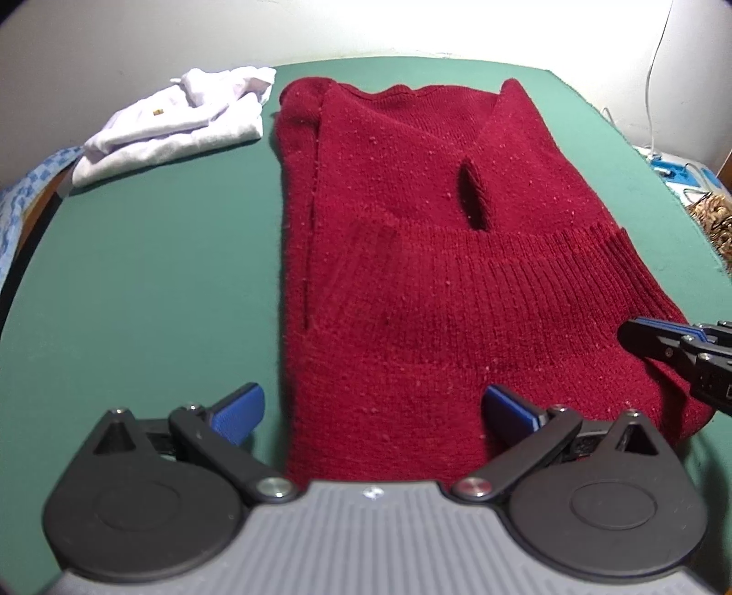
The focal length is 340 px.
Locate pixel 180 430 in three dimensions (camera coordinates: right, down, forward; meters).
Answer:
(-0.054, 0.034, 0.078)

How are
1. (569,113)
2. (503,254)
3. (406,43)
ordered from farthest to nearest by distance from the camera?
(406,43), (569,113), (503,254)

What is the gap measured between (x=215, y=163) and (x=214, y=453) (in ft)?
1.01

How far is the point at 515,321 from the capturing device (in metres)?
0.16

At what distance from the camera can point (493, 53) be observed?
46.5 cm

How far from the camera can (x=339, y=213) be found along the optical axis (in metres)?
0.21

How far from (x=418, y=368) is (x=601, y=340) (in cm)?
11.0

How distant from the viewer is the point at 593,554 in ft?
0.12

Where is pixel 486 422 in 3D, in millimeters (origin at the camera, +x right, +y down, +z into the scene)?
(45, 49, 131)

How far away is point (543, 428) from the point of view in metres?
0.08

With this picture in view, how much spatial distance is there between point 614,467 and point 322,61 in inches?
24.12

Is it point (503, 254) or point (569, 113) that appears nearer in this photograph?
point (503, 254)

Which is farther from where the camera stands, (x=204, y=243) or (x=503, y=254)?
(x=204, y=243)

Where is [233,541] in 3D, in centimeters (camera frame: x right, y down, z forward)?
(-2.4, 4.0, 4.3)

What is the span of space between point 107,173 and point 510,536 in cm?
44.9

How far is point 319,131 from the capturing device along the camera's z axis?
0.27 m

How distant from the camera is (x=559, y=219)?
0.21 metres

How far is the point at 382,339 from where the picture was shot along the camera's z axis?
0.506 feet

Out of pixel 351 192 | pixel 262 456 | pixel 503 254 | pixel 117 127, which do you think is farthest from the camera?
pixel 117 127

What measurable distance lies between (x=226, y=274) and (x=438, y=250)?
141mm

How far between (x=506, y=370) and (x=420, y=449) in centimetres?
6.0

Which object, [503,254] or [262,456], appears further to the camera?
[503,254]

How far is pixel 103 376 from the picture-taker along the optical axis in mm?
172
